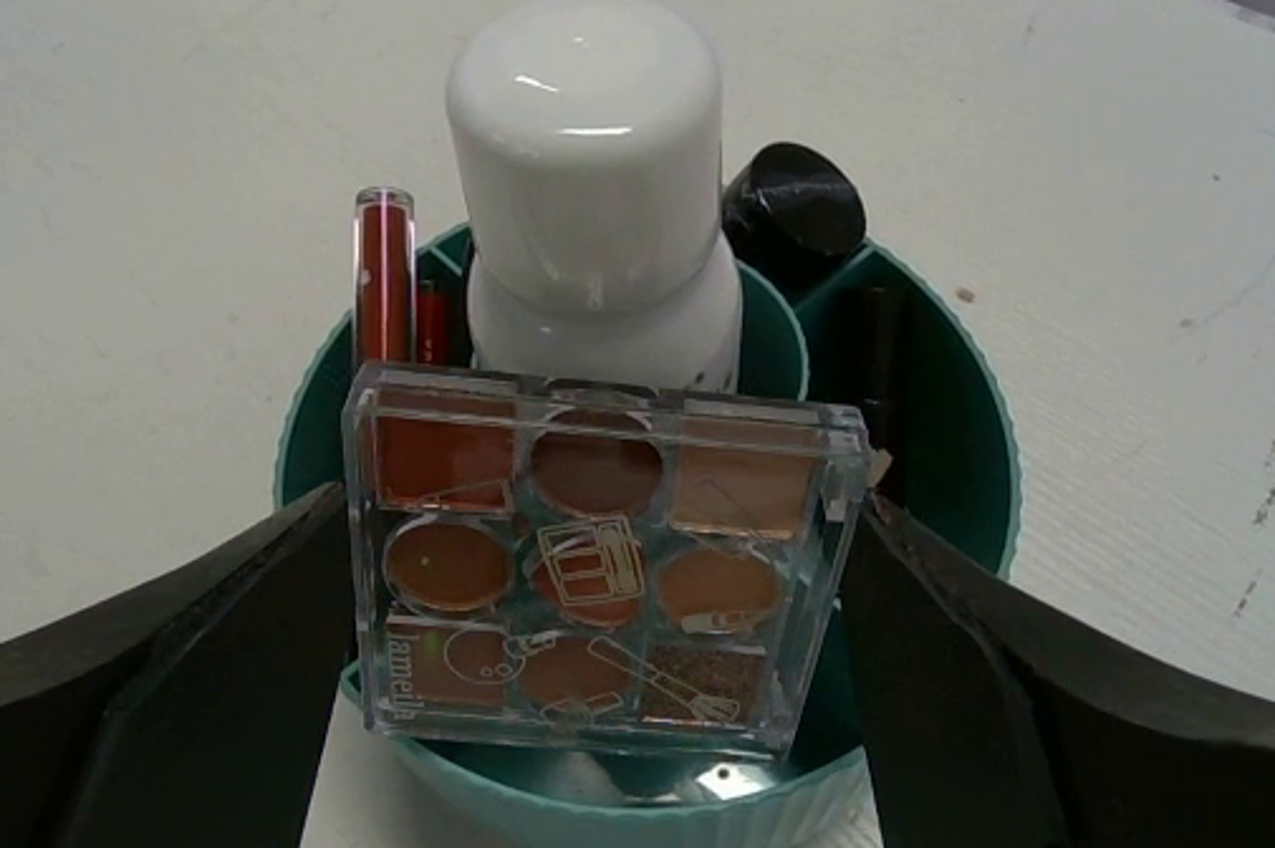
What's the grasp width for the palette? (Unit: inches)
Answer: 2.7 in
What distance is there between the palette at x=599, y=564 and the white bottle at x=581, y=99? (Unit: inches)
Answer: 2.5 in
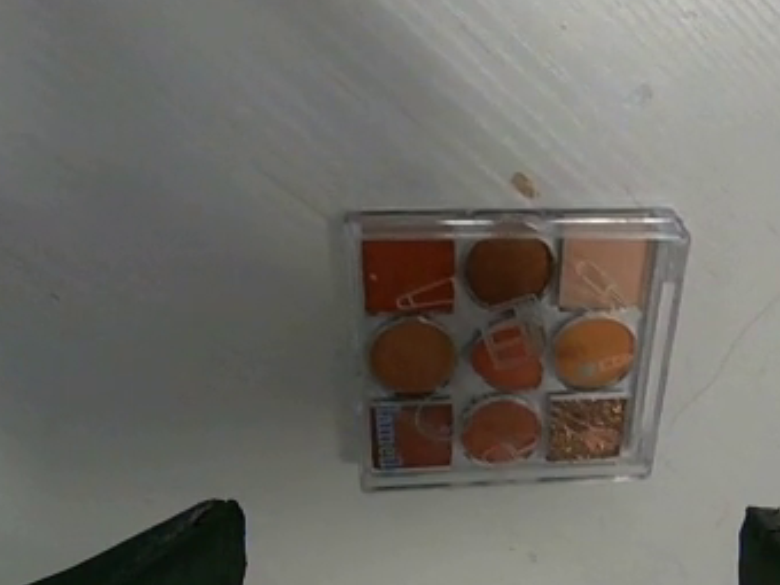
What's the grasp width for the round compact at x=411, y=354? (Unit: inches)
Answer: 0.7 in
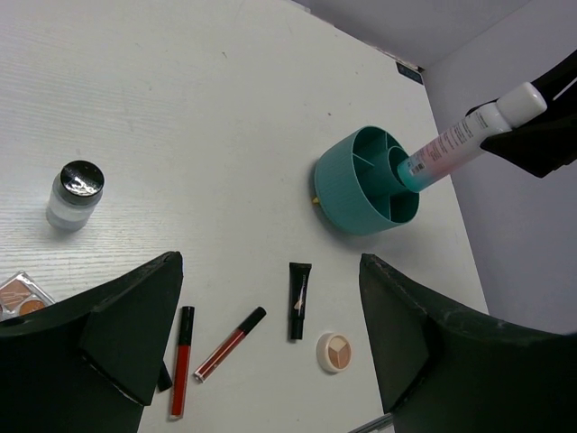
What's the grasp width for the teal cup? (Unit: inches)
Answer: 4.4 in
